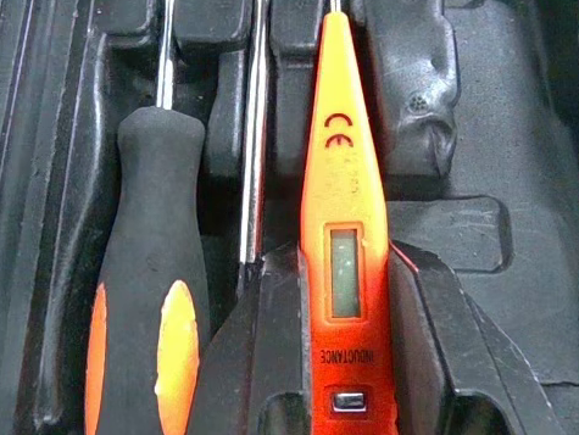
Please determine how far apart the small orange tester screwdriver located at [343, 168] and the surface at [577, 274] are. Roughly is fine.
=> 0.06 meters
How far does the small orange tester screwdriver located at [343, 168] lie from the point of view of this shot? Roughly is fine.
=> 0.09 meters
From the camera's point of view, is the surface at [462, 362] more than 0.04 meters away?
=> Yes
